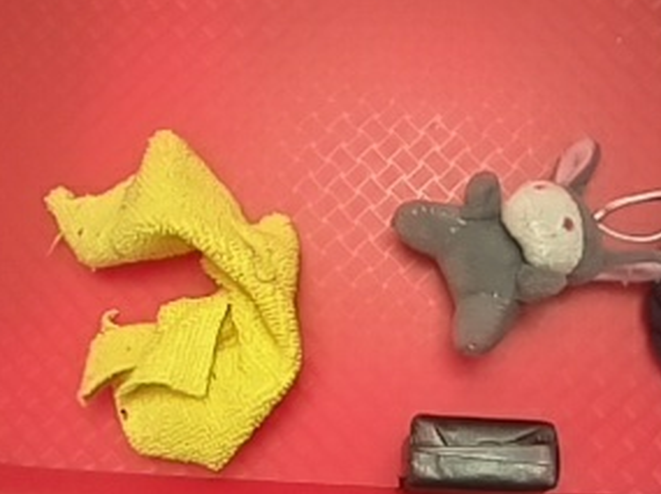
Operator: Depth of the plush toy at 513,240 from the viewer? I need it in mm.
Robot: 258 mm
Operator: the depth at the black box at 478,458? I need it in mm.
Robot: 244 mm
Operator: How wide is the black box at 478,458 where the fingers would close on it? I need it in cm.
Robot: 2.2 cm
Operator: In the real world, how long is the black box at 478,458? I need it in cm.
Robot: 4.8 cm
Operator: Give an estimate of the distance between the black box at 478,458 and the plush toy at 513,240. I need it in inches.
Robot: 2.9 in
